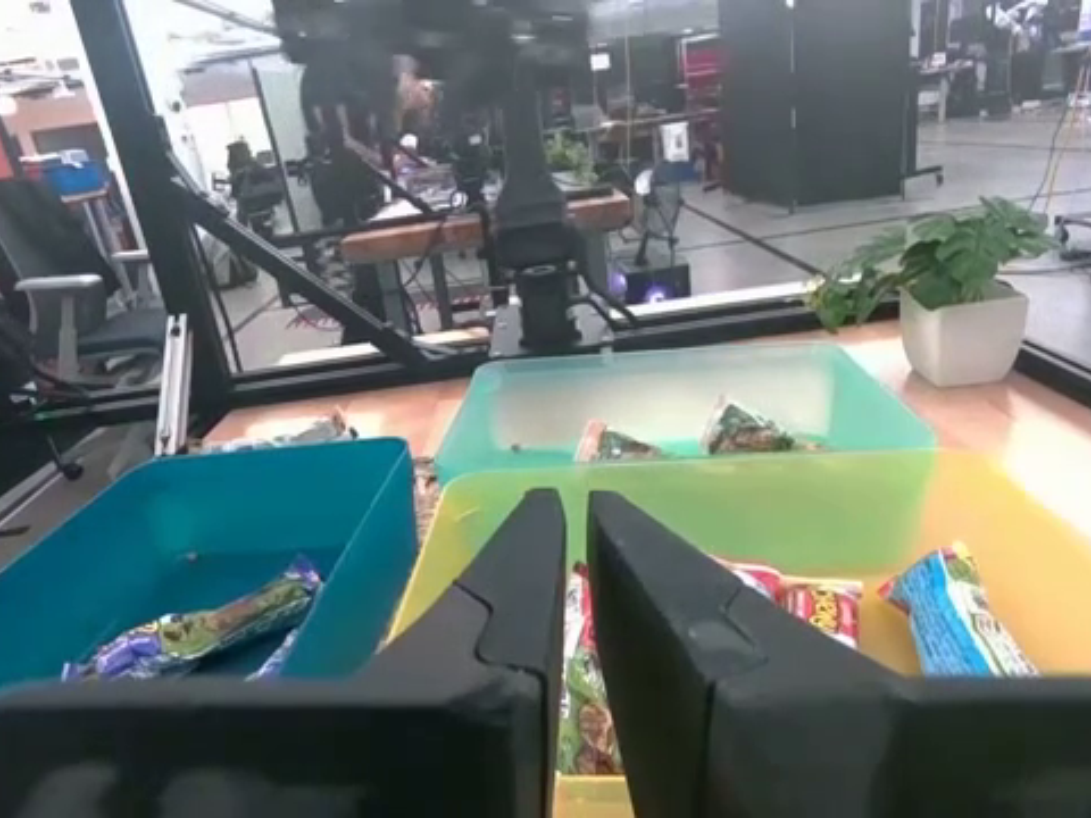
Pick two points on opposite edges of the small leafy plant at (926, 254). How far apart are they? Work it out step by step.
Real size ≈ 6.3 cm
Edges: (916, 222), (942, 304)
Size in pixels = √((942 - 916)² + (304 - 222)²) = 86 px
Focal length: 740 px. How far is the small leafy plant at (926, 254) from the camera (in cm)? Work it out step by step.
Depth = focal length × real size / size in pixels = 740 × 6.3 / 86 = 54.2 cm
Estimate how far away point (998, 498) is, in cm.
31.7
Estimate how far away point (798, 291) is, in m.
0.791
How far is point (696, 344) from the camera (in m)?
0.751
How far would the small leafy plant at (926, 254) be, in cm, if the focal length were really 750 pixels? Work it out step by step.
Depth = focal length × real size / size in pixels = 750 × 6.3 / 86 = 54.9 cm
